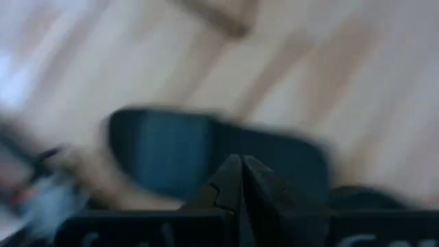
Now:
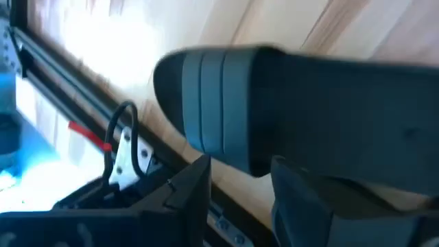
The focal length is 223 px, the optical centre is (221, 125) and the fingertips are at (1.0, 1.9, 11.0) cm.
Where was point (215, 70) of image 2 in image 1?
[180, 126]
